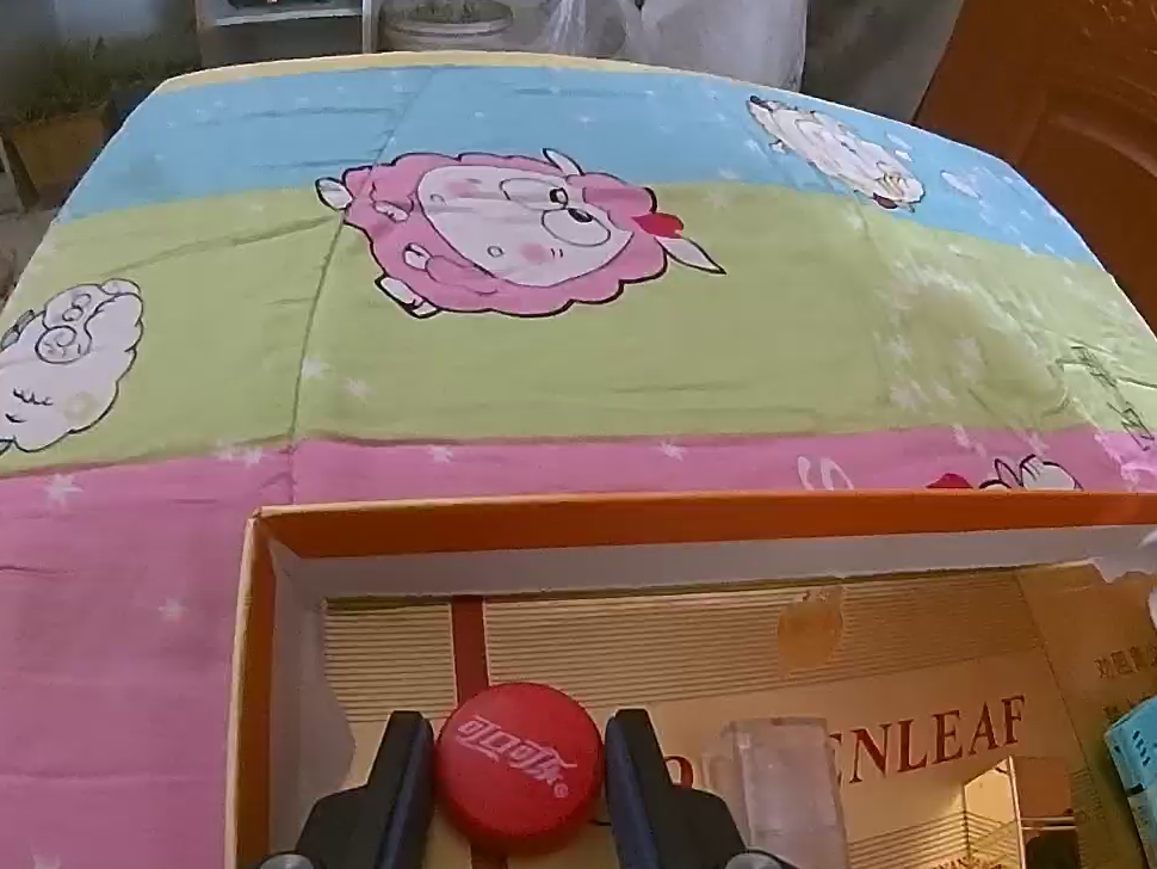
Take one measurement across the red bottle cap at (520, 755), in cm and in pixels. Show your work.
Physical size ≈ 3.0 cm
Endpoints: (520, 683), (520, 854)
Size in pixels = 854 - 683 = 171 px
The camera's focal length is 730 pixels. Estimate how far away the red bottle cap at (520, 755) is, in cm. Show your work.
Distance = focal length × physical size / size in pixels = 730 × 3.0 / 171 = 12.8 cm
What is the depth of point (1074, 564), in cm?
17.2
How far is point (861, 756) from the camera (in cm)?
13.7
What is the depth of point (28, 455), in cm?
15.8
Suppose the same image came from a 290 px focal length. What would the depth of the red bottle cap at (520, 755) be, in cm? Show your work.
Distance = focal length × physical size / size in pixels = 290 × 3.0 / 171 = 5.1 cm
